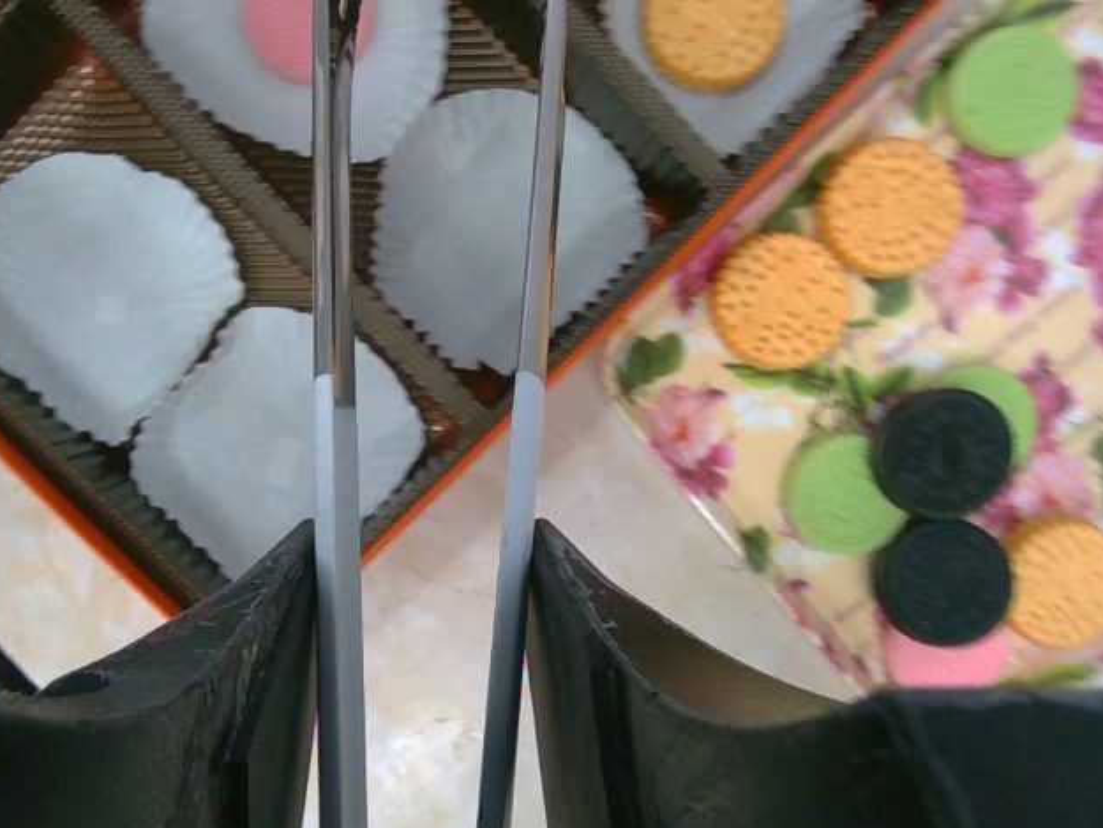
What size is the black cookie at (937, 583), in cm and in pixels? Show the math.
Physical size ≈ 4.6 cm
Opposite edges: (874, 583), (1010, 583)
Apparent size = 1010 - 874 = 136 px
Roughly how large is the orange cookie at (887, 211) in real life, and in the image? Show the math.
Physical size ≈ 4.8 cm
Opposite edges: (848, 263), (932, 152)
Apparent size = √((932 - 848)² + (263 - 152)²) = 139 px
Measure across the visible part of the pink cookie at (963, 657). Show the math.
Physical size ≈ 4.5 cm
Opposite edges: (885, 657), (1006, 657)
Apparent size = 1006 - 885 = 121 px
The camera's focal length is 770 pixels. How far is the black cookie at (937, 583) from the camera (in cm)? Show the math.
Distance = focal length × physical size / apparent size = 770 × 4.6 / 136 = 26.0 cm
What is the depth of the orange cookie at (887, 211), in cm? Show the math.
Distance = focal length × physical size / apparent size = 770 × 4.8 / 139 = 26.6 cm
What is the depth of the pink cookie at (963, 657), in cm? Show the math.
Distance = focal length × physical size / apparent size = 770 × 4.5 / 121 = 28.6 cm
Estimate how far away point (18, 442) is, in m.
0.234
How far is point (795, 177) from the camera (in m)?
0.268
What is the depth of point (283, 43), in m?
0.258
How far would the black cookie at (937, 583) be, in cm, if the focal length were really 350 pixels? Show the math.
Distance = focal length × physical size / apparent size = 350 × 4.6 / 136 = 11.8 cm
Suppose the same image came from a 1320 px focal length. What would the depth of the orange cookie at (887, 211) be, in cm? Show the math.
Distance = focal length × physical size / apparent size = 1320 × 4.8 / 139 = 45.6 cm
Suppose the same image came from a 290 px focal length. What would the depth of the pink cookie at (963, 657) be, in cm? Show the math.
Distance = focal length × physical size / apparent size = 290 × 4.5 / 121 = 10.8 cm
